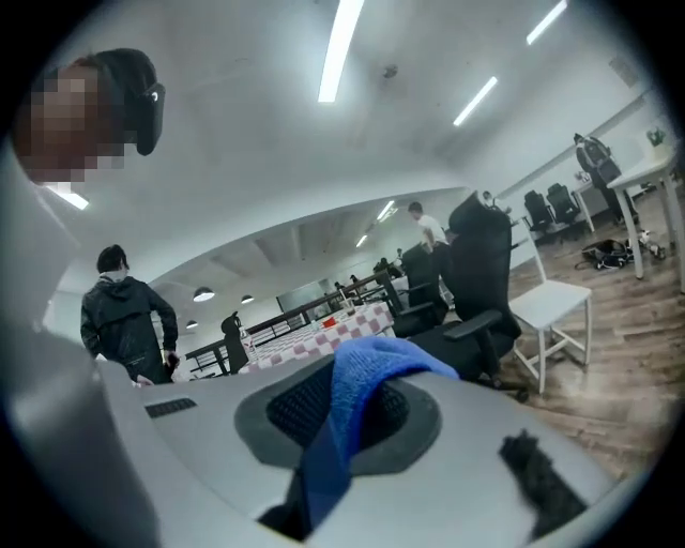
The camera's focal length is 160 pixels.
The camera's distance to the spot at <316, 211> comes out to 7.5 feet.
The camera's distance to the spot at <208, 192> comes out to 6.6 feet.
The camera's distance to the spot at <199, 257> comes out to 5.9 feet.
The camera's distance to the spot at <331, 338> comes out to 3.0 feet.
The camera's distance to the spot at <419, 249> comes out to 5.2 feet.
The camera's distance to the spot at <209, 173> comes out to 6.6 feet.
